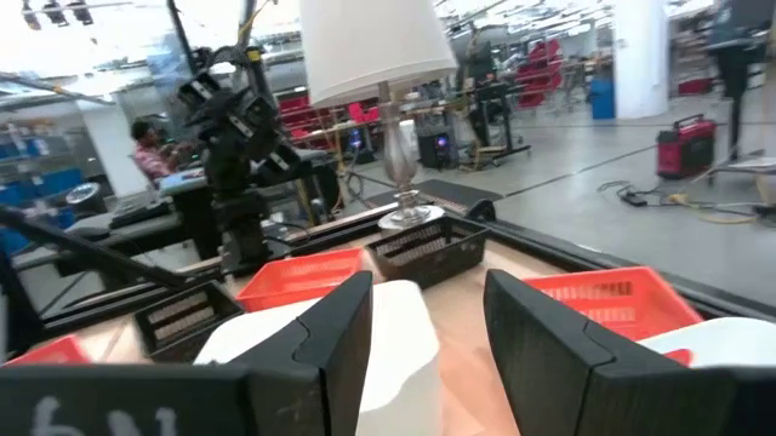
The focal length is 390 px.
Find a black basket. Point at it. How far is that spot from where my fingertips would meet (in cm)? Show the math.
Where the fingertips would meet: at (428, 286), depth ~ 10.9 cm
Black basket: at (440, 253), depth ~ 53.4 cm
Forward = object depth - fingertip depth = 53.4 - 10.9 = 42.5 cm
Right of the fingertips ~ 5.8 cm
Down from the fingertips ~ 2.8 cm
Straight-line distance = sqrt(forward**2 + right**2 + down**2) = sqrt(42.5**2 + 5.8**2 + 2.8**2) = 43.0 cm
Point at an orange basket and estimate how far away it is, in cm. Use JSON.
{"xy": [623, 297], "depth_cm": 37.5}
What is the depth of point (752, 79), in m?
2.750
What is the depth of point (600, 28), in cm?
479.8
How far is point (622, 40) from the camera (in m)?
4.426
